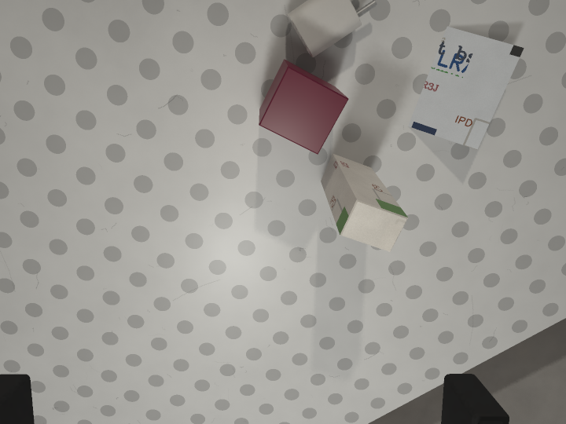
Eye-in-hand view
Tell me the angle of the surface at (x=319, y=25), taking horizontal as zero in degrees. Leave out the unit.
0
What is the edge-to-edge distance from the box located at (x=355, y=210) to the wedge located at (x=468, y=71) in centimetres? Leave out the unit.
4.3
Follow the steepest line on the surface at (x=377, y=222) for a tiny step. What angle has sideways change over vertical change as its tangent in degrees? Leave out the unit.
90
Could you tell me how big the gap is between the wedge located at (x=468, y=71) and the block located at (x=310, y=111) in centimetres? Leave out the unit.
6.5
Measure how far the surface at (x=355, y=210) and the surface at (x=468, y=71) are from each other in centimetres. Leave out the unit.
15.1
